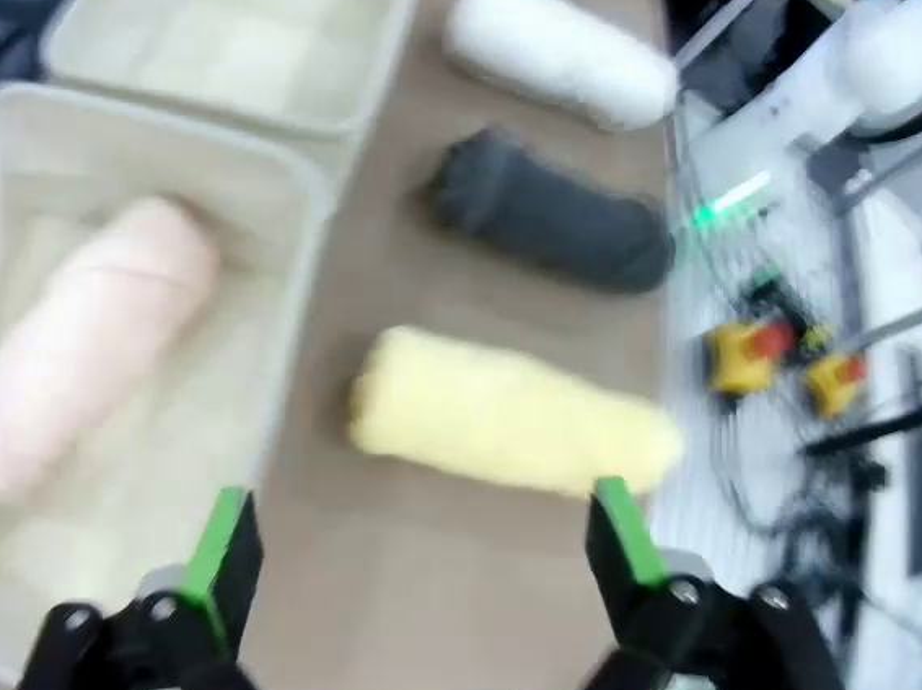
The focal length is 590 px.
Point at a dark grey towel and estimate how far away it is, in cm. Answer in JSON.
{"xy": [601, 238], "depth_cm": 43.2}
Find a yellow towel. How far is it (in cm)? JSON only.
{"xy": [453, 406], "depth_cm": 35.3}
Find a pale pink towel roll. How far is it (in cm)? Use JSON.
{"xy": [124, 295], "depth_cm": 30.8}
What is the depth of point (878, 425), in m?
0.537
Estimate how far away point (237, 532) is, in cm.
11.8
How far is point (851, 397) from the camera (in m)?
0.745
